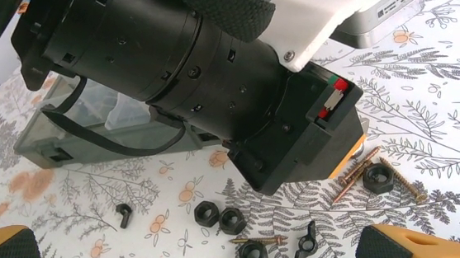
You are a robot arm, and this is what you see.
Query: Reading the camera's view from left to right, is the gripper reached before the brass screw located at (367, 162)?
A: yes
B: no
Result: A
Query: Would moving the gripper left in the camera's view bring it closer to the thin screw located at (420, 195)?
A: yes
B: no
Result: B
